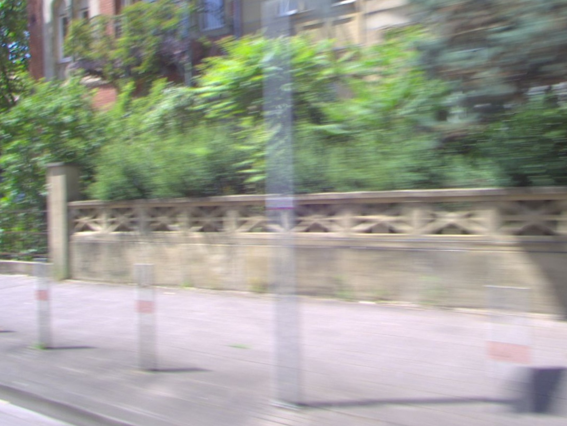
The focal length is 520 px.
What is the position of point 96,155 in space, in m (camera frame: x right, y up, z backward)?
(-3.70, 1.09, -10.44)

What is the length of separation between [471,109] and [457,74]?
41cm

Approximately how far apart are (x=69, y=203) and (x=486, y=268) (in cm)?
727

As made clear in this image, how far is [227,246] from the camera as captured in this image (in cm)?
783

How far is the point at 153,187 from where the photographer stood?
869 centimetres

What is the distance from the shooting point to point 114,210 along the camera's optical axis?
9.10m

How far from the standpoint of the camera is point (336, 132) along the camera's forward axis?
26.9 ft

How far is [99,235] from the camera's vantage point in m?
9.26

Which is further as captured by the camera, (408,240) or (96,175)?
(96,175)

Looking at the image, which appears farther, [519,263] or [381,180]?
[381,180]

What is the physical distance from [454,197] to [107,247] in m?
5.97

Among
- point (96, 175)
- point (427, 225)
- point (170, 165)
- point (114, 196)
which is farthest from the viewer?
point (96, 175)

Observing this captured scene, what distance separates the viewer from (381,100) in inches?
357

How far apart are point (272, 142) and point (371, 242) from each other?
267 cm

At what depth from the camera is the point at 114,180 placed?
8972 mm

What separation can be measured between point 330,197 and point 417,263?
1.43 metres

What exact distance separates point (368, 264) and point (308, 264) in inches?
35.3

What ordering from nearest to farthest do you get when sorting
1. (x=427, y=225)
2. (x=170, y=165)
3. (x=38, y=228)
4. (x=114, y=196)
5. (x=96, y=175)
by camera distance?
(x=427, y=225)
(x=170, y=165)
(x=114, y=196)
(x=96, y=175)
(x=38, y=228)

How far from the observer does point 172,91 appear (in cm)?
1315

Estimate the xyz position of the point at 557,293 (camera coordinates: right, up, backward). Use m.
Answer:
(3.02, -0.85, -5.57)

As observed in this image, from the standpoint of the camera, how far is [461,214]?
20.1 feet

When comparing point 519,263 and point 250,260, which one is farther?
point 250,260

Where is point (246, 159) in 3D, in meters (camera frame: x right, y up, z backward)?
(-0.60, 0.85, -8.59)
